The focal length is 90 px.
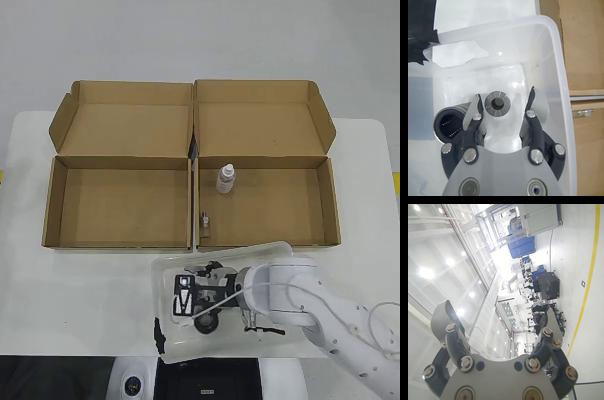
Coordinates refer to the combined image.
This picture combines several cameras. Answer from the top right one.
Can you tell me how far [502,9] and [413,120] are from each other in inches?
12.14

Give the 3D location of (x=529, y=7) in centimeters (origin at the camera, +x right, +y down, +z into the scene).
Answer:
(4.9, -19.3, 17.0)

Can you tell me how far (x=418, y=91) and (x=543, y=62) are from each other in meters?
0.24

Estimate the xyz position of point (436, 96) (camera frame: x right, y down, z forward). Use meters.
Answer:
(-0.144, -0.002, 0.179)

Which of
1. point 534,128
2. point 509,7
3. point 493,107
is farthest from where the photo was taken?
point 509,7

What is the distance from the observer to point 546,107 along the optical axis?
96mm

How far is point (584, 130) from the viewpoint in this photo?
0.18 m

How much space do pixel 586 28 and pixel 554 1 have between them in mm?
119

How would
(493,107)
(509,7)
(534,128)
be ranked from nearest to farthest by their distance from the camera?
(534,128), (493,107), (509,7)

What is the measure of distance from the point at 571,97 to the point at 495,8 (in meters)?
0.23

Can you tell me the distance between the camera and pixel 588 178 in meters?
0.19

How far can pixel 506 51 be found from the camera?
129 mm

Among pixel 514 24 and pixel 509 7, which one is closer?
pixel 514 24

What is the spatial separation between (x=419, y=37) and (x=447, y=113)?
0.09 meters

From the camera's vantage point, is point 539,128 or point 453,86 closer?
point 539,128

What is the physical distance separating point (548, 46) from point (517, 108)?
122 mm

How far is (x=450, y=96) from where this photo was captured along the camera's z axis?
0.591ft

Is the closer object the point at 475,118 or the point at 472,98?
the point at 475,118

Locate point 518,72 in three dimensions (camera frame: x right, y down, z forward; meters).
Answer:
(0.023, -0.051, 0.177)

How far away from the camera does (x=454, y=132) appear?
0.436 ft

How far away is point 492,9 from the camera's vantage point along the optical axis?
0.17 m

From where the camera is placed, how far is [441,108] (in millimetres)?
181

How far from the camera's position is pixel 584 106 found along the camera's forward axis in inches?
4.40
